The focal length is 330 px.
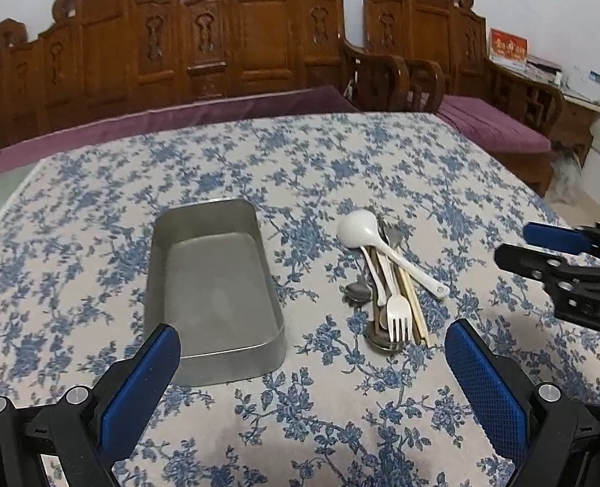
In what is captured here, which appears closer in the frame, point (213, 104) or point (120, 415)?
point (120, 415)

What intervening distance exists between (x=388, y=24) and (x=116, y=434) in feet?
5.317

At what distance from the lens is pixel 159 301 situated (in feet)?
1.043

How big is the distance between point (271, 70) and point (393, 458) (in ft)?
4.493

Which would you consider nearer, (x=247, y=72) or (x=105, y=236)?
(x=105, y=236)

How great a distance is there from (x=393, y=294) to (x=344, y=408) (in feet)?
0.408

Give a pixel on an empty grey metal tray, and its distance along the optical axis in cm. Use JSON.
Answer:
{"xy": [215, 291], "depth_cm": 35.1}

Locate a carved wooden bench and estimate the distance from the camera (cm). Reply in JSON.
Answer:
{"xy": [218, 45], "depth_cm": 114.5}

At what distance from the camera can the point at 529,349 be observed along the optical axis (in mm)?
284

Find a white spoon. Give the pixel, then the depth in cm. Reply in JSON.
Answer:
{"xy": [358, 228], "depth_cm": 40.1}

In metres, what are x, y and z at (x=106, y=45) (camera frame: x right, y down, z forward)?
(-0.832, -0.825, 1.030)

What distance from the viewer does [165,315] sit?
0.323 meters

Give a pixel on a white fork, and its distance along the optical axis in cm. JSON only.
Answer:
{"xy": [399, 315], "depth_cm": 30.1}

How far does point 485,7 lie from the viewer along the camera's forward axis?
1.193 meters

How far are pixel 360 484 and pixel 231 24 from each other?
145.7 centimetres

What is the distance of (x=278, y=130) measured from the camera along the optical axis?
2.256 feet

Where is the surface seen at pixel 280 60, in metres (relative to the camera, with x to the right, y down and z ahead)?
(-0.087, -0.763, 1.225)

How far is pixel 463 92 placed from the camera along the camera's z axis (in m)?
1.403

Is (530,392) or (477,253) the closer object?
(530,392)

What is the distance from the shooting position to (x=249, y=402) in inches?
10.23

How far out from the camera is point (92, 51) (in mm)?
1021
